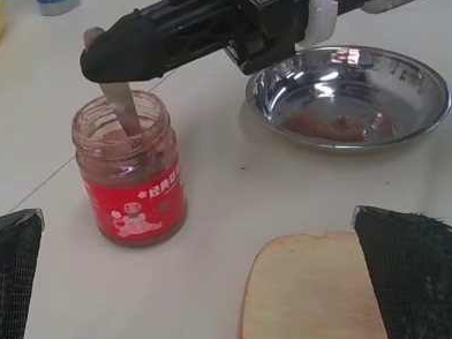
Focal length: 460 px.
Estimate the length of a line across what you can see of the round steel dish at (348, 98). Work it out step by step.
Actual size ≈ 13.6 cm
Edge pixels: (247, 98), (450, 98)
Size in pixels = 450 − 247 = 203 px
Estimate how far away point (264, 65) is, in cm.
22.2
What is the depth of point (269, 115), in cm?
34.2
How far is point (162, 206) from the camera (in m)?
0.255
